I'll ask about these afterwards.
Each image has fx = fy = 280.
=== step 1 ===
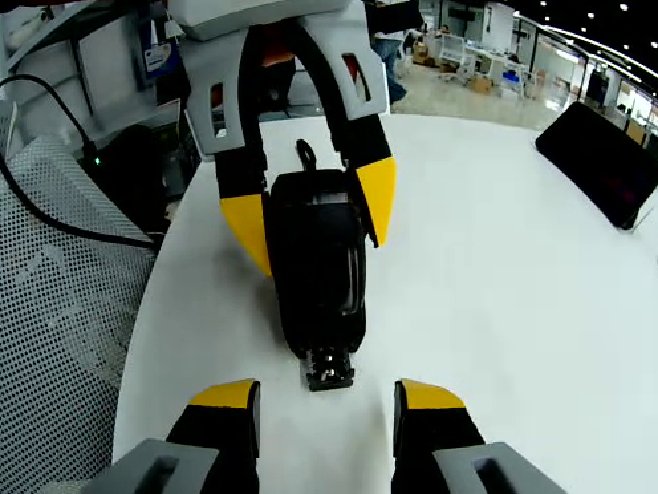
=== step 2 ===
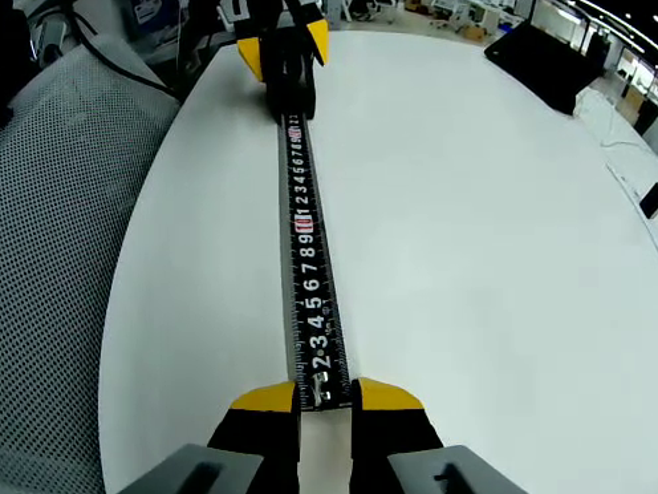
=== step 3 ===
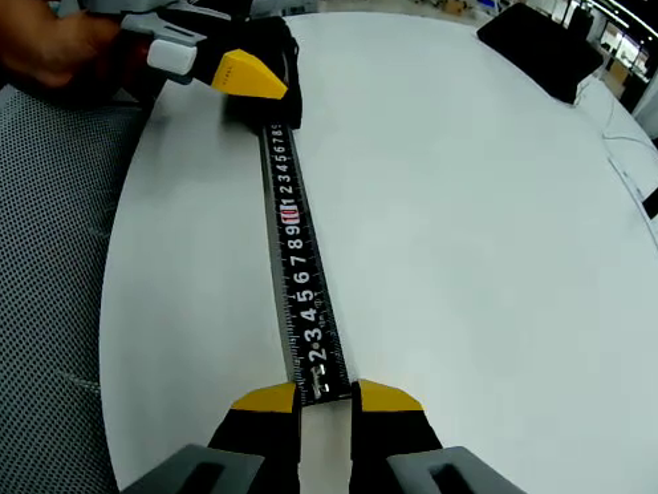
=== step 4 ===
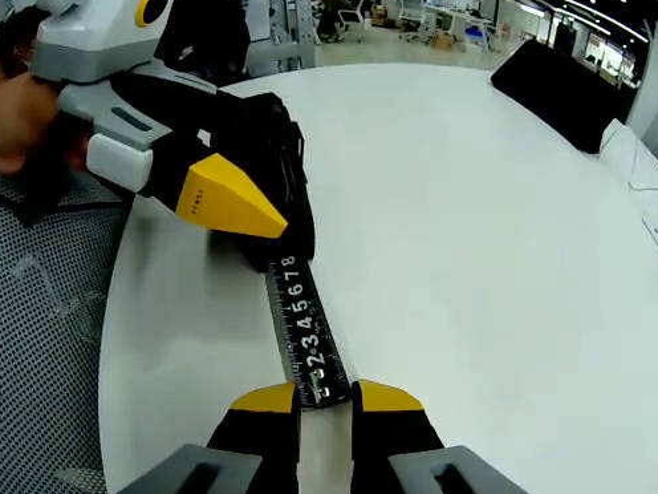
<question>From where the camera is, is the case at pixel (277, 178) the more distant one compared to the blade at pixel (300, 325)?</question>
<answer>yes</answer>
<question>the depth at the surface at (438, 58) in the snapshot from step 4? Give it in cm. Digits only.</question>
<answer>250.4</answer>
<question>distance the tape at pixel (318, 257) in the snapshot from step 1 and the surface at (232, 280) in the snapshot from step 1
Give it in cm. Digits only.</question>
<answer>10.2</answer>
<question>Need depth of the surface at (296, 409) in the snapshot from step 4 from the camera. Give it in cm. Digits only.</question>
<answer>8.7</answer>
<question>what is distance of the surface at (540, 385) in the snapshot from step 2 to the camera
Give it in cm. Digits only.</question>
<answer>11.1</answer>
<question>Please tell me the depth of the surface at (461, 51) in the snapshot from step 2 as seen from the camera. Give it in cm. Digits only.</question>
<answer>36.7</answer>
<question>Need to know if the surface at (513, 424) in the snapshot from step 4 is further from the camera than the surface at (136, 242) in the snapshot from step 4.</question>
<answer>no</answer>
